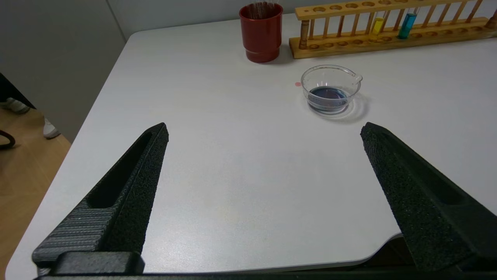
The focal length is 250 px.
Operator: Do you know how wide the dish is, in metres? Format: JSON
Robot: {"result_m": 0.090}
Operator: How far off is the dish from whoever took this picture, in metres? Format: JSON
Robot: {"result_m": 0.412}
